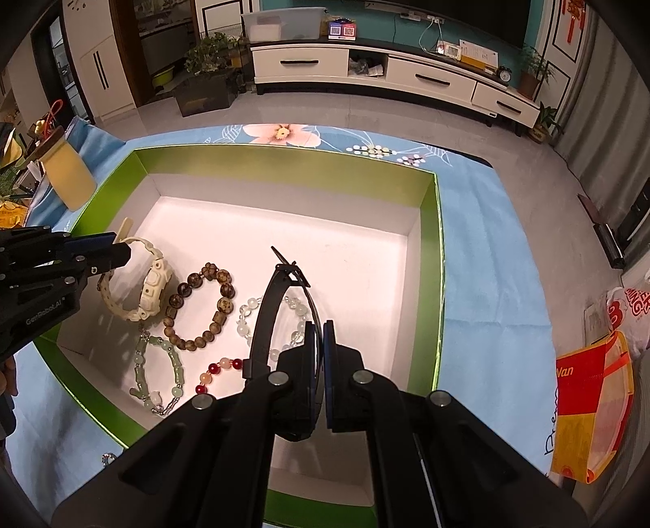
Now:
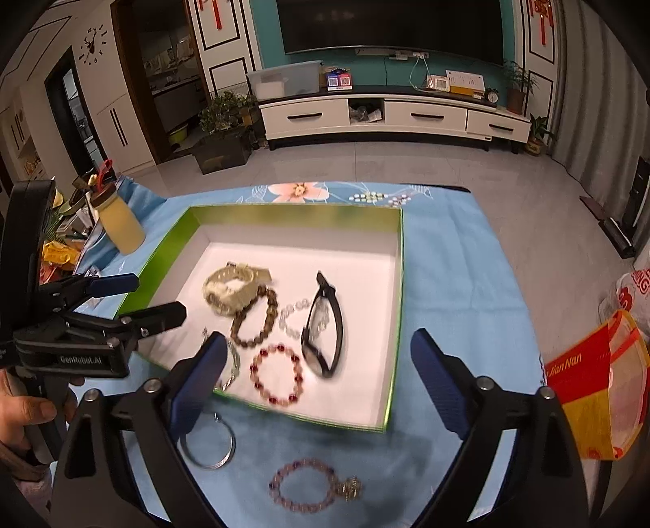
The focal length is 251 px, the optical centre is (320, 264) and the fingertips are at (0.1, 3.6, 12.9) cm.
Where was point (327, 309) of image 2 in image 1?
[305, 311]
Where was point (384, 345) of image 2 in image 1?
[387, 365]
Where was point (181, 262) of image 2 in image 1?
[121, 221]
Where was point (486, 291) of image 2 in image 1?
[512, 300]
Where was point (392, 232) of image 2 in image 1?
[410, 205]
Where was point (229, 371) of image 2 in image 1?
[169, 388]
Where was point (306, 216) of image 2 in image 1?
[288, 167]
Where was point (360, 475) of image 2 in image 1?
out of view
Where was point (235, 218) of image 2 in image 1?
[193, 165]
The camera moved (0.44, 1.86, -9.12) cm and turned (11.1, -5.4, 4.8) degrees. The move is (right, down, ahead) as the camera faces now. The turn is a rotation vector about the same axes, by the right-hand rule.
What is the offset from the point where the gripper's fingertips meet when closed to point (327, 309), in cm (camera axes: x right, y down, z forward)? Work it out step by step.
Same point in image 1: (305, 311)
Lens distortion: small
Without the rotation = (305, 311) rotated by (-11.1, 5.4, -4.8) degrees = (335, 364)
Parallax in y = 364 - 309 = 55 px
Pixels from centre = 364 - 264 = 100 px
Depth = (focal length * move down - pixels from centre * move ahead) / parallax = (251 * 1.86 - 100 * (-9.12)) / 55 = (466.86 - (-912)) / 55 = 1378.86 / 55 = 25.1 cm
Right of the camera = (x - centre x) * depth / focal length = (327 - 320) * 25.1 / 251 = 0.7 cm
Down from the camera = (y - centre y) * depth / focal length = (309 - 264) * 25.1 / 251 = 4.5 cm
From the fingertips = (right, down, depth) - fingertips = (0.7, 4.5, 25.1) - (0.1, 3.6, 12.9) = (0.6, 0.9, 12.2) cm
Would closing now pinch that exact spot? no
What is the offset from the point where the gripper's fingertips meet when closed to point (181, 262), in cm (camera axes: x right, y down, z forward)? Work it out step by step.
Same point in image 1: (121, 221)
Lens distortion: too large to triangulate
Depth: about 30.1 cm
Right of the camera: about -18.8 cm
Down from the camera: about -0.2 cm
From the fingertips = (right, down, depth) - fingertips = (-18.8, -0.2, 30.1) - (0.1, 3.6, 12.9) = (-18.9, -3.8, 17.2) cm
Would closing now pinch that exact spot? no
